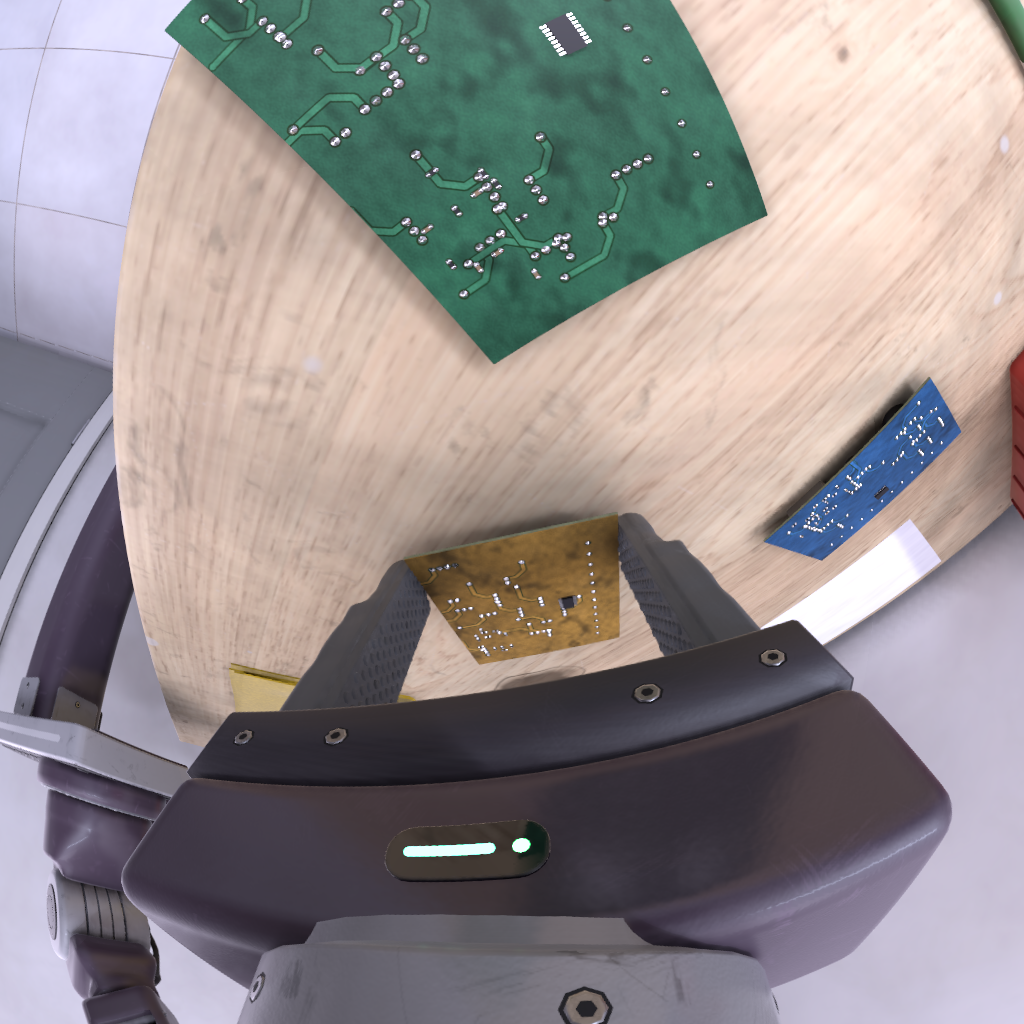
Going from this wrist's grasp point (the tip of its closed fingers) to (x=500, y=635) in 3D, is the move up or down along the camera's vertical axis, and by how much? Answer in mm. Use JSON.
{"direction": "down", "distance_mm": 40}

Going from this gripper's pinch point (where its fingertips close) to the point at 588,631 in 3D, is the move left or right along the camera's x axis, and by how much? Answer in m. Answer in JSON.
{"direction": "right", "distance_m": 0.037}

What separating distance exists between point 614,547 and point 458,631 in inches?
3.47

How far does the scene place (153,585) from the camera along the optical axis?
0.21 metres

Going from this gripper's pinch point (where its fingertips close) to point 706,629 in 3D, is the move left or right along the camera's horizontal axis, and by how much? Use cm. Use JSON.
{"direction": "right", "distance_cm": 3.9}

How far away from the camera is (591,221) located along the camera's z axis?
0.10 m

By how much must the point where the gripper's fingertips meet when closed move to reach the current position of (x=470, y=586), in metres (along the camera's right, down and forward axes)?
(-0.020, 0.009, 0.003)

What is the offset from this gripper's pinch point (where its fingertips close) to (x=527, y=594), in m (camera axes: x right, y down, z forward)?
(0.004, 0.014, 0.013)

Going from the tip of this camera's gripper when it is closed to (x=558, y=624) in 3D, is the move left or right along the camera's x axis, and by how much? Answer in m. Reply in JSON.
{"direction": "right", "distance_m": 0.020}

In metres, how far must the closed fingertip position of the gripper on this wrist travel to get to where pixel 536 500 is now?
0.03

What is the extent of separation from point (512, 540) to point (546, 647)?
3.96 inches

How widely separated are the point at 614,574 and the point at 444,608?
0.245ft

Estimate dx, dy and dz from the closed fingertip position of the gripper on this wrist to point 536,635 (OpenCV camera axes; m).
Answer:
(0.010, 0.041, 0.046)

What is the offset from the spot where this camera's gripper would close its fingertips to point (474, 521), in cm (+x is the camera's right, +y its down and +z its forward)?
(-1.9, -1.7, 1.1)

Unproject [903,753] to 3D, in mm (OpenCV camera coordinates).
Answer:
(46, 28, 35)

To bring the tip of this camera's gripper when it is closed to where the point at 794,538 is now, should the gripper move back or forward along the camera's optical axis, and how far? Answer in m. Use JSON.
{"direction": "forward", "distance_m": 0.035}

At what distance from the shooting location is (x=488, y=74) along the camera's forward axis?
0.07 metres

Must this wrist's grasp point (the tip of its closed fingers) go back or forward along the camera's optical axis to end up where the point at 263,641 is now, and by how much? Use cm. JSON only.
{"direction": "forward", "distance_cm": 8.0}

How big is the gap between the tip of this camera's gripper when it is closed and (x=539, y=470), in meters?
0.04

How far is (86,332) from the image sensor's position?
0.81 m
